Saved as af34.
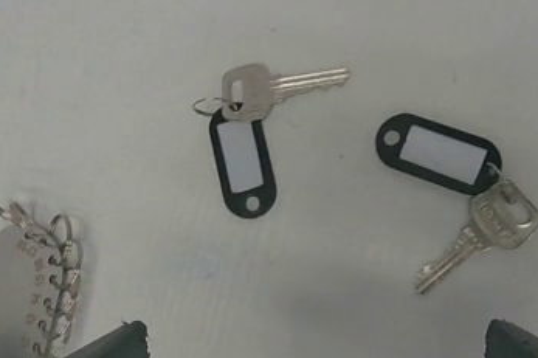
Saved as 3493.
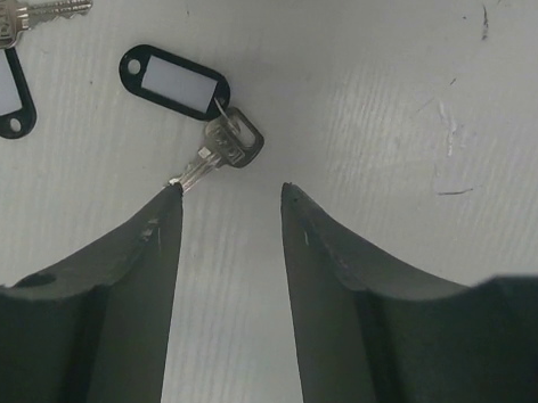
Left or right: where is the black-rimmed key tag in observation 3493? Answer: left
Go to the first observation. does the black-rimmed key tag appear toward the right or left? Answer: right
